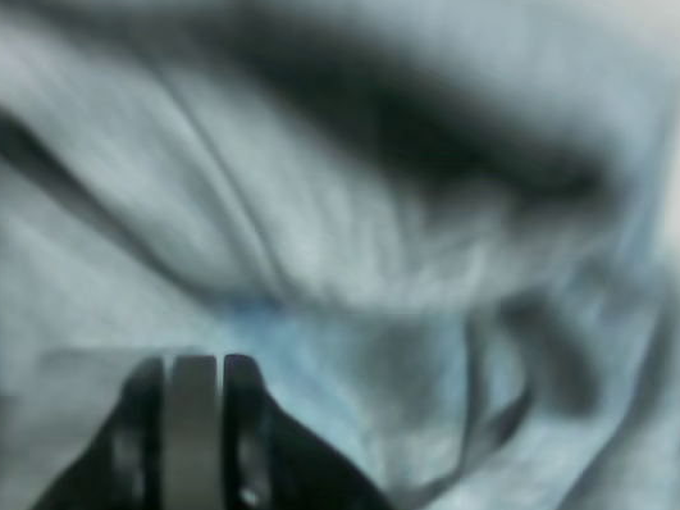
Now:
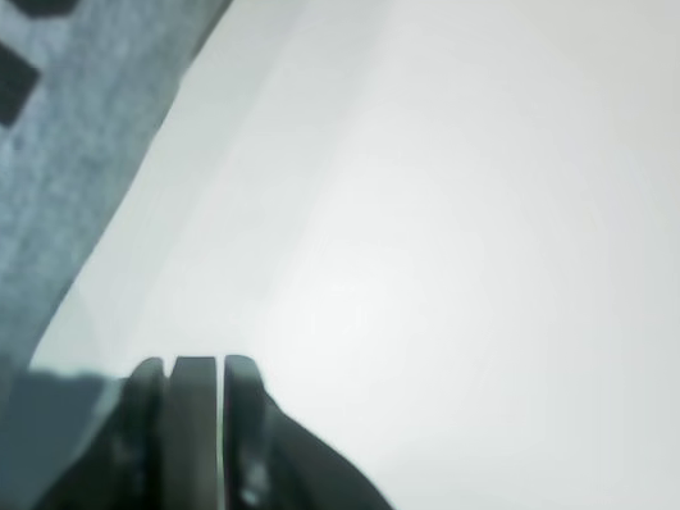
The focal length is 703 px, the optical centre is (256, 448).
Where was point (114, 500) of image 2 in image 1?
on the gripper
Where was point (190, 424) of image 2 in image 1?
on the gripper
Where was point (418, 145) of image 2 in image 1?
out of view
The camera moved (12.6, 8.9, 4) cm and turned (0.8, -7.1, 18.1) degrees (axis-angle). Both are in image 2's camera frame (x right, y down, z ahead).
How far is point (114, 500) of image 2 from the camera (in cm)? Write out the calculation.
In image 1: it moves with the camera, so can't triangulate
Depth ≈ 8.2 cm
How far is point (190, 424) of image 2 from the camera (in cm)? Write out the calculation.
In image 1: it moves with the camera, so can't triangulate
Depth ≈ 9.3 cm
